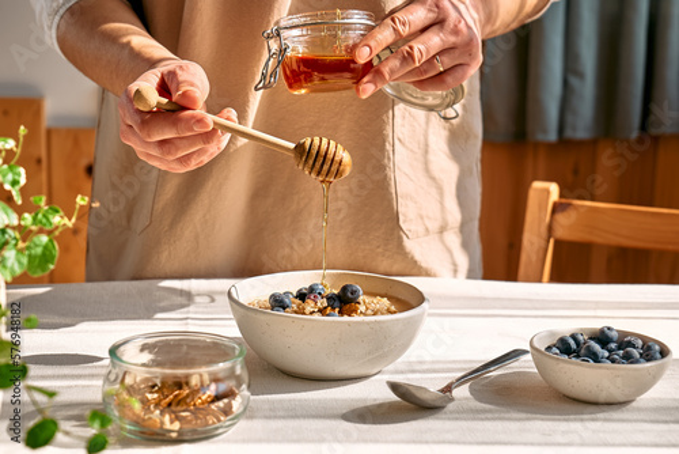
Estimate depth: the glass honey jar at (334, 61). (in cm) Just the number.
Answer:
91.4
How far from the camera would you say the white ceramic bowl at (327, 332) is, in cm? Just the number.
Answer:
80.0
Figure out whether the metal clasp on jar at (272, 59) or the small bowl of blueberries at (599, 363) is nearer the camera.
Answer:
small bowl of blueberries
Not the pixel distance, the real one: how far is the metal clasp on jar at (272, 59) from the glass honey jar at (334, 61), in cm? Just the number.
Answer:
9.7
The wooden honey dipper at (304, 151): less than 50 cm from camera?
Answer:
no
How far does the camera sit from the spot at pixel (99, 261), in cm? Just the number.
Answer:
120.0
